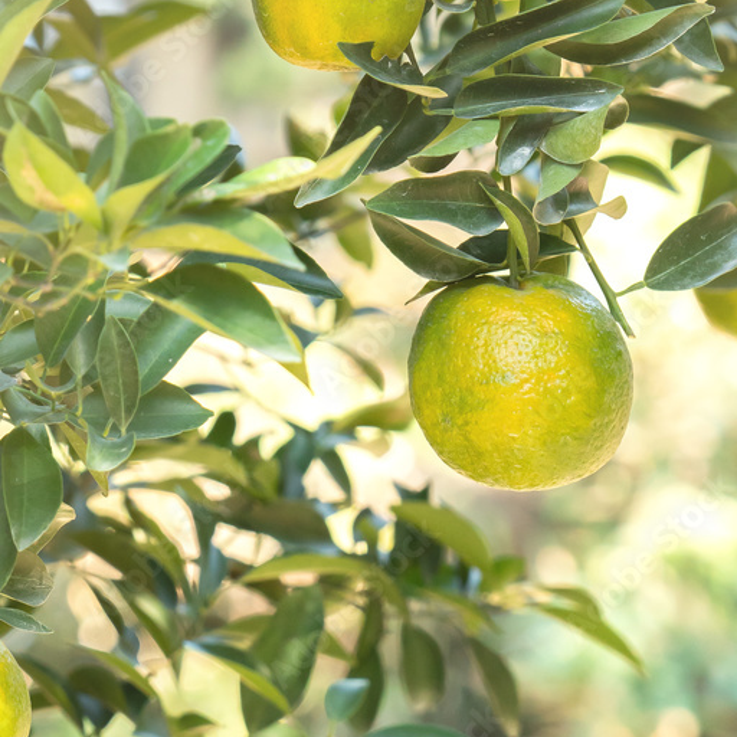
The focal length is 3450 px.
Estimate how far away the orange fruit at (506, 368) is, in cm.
101.3
